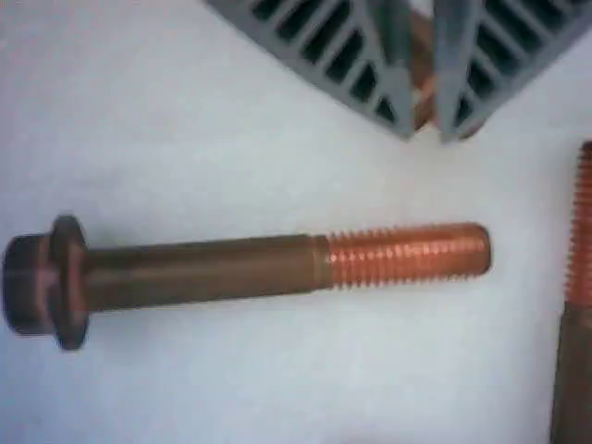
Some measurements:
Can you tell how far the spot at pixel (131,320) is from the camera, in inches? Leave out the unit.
6.3
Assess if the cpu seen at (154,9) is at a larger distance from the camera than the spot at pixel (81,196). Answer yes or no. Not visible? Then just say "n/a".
n/a
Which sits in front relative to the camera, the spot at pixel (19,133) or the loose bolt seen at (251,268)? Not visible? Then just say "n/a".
loose bolt seen at (251,268)
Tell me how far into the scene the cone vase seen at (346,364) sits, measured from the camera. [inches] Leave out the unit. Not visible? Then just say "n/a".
n/a
